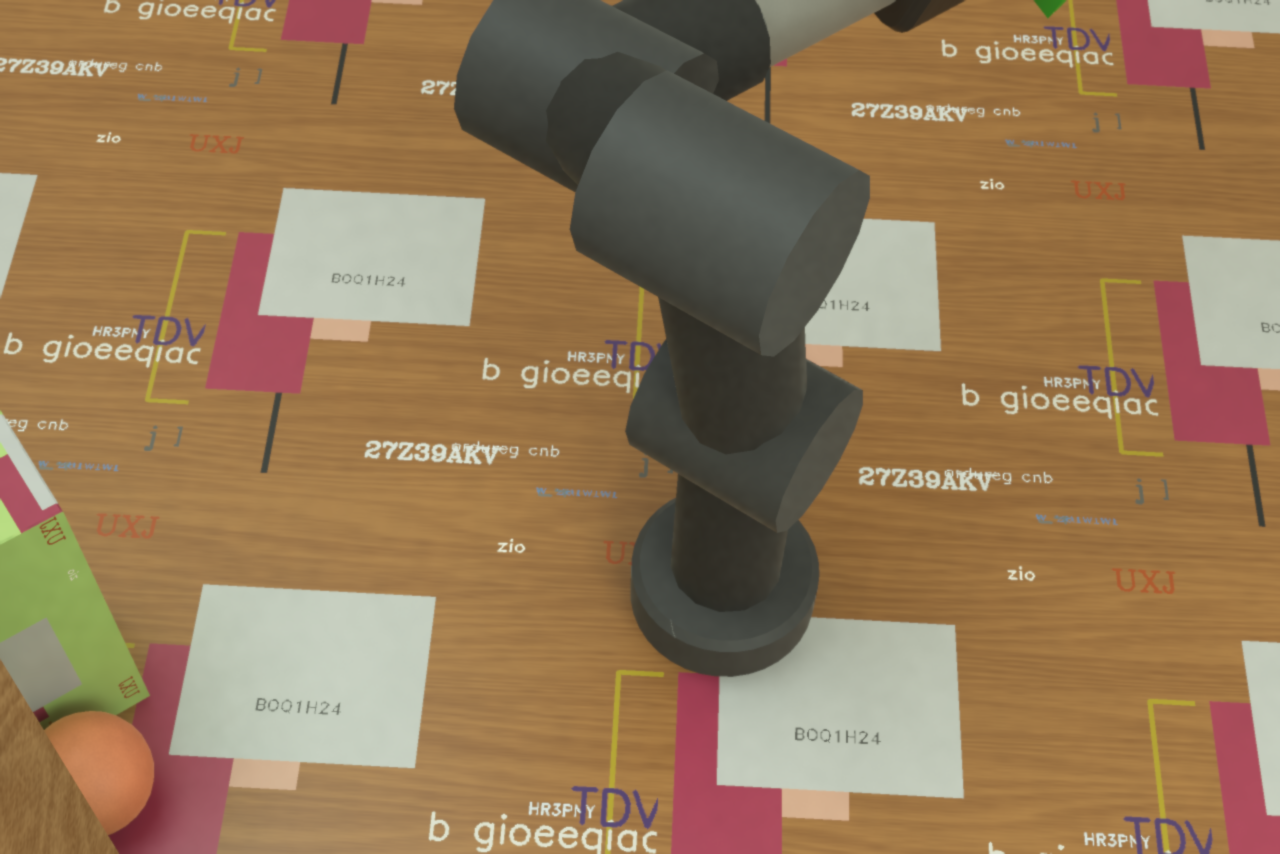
Along the viewing direction, how far away is the spot at (x=735, y=10), in centimetres?
Answer: 70.2 cm.
At what distance from the camera does the spot at (x=679, y=533) appear, in centimetres?
Answer: 84.1 cm.
Could you tell me how far apart the spot at (x=263, y=220) and the spot at (x=834, y=51) really are, in centimetres?
Answer: 36.1 cm.
